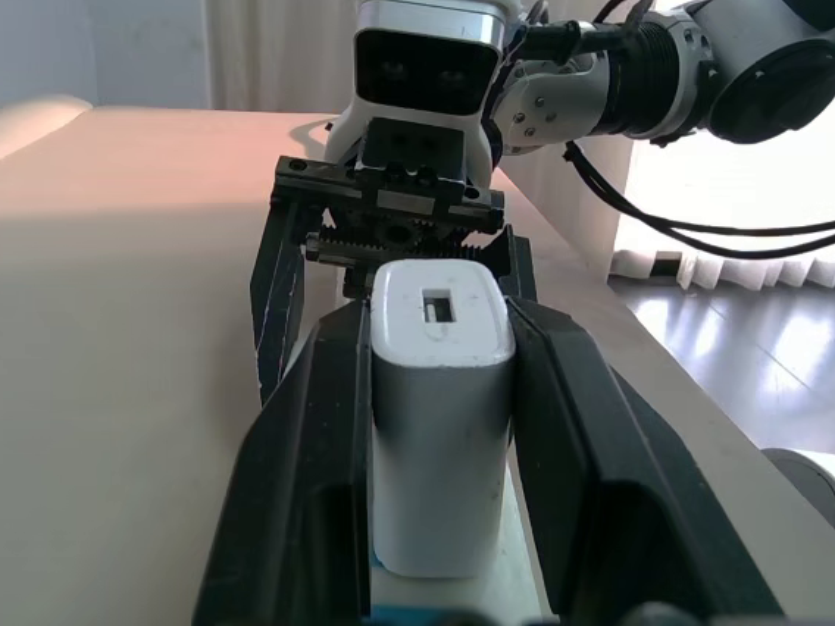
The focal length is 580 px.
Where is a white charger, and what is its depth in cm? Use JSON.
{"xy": [438, 434], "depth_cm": 8.9}
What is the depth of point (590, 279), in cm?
31.1
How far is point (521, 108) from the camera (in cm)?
28.5
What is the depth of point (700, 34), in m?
0.282
